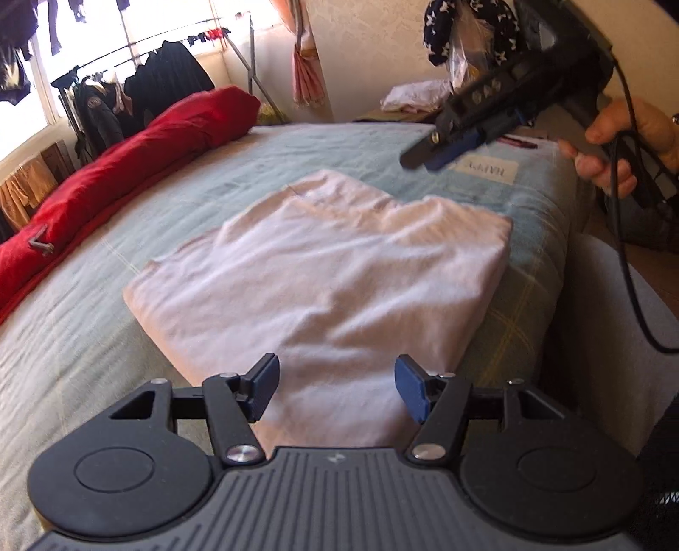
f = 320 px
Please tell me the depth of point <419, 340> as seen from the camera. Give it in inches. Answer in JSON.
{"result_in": 7.2}
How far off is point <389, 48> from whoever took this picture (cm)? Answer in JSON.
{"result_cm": 131.2}
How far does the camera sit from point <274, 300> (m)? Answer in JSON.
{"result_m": 0.222}
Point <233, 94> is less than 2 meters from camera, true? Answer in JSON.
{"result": true}
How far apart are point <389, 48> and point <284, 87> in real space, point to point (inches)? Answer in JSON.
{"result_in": 38.9}
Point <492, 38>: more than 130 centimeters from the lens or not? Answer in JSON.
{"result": false}
